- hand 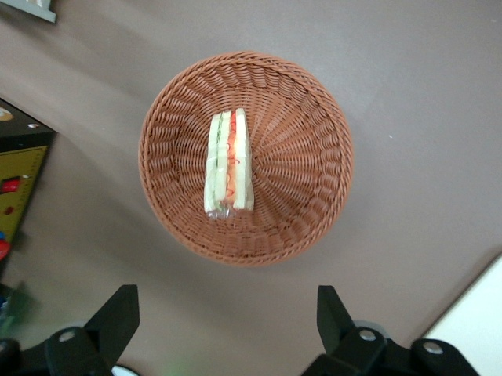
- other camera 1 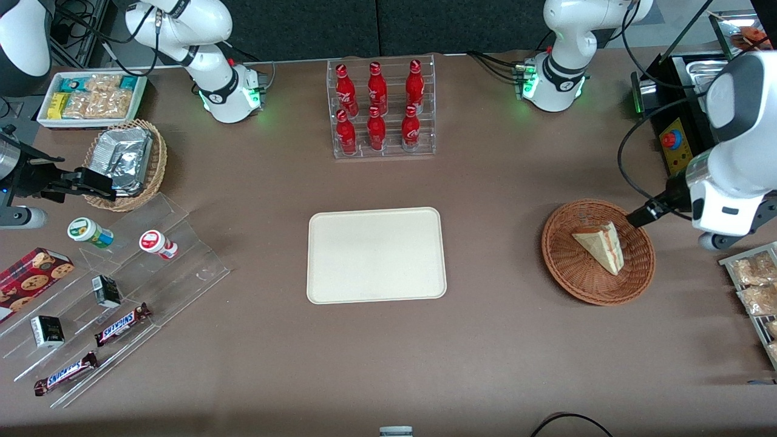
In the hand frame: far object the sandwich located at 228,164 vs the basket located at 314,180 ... the basket
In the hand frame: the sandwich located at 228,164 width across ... 0.056 m
